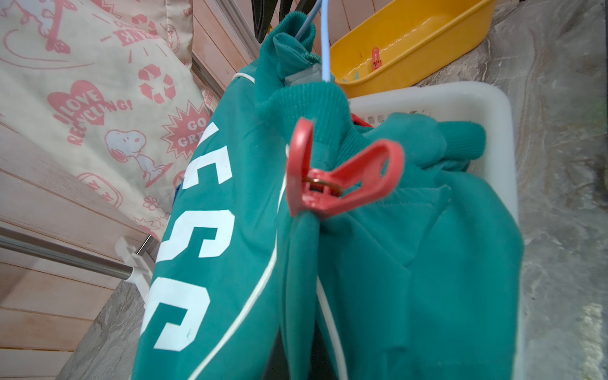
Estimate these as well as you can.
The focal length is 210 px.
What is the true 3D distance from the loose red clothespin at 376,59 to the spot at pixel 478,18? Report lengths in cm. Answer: 14.6 centimetres.
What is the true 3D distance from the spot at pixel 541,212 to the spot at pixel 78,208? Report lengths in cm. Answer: 75.8 centimetres.
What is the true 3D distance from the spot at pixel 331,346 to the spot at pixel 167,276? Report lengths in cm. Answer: 12.3 centimetres.
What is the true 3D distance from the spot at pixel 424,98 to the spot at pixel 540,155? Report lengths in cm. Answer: 14.2 centimetres.
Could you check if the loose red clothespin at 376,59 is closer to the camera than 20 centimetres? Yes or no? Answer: No.
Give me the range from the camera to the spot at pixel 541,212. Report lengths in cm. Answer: 19.3 centimetres.
